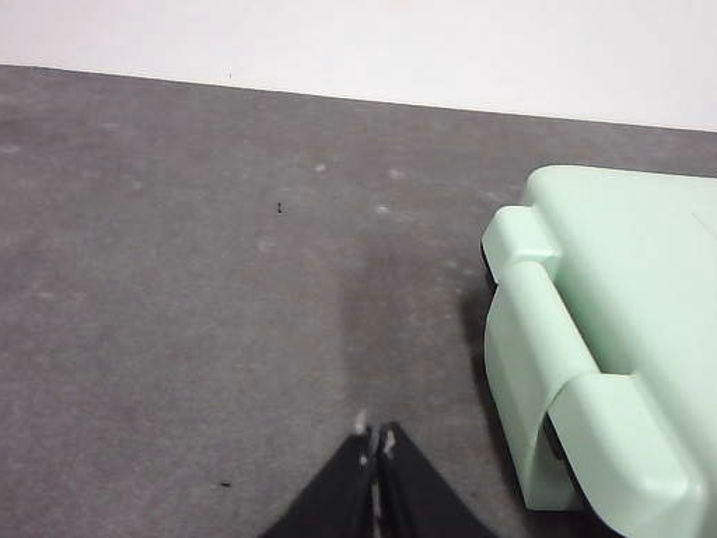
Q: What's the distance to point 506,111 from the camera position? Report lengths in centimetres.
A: 71.1
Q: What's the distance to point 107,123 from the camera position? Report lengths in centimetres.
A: 55.4
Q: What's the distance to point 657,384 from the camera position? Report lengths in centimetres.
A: 19.7
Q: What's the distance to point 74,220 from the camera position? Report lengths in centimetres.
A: 40.7
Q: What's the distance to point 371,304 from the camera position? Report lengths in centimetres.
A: 36.3
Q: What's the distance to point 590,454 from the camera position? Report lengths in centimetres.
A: 18.7
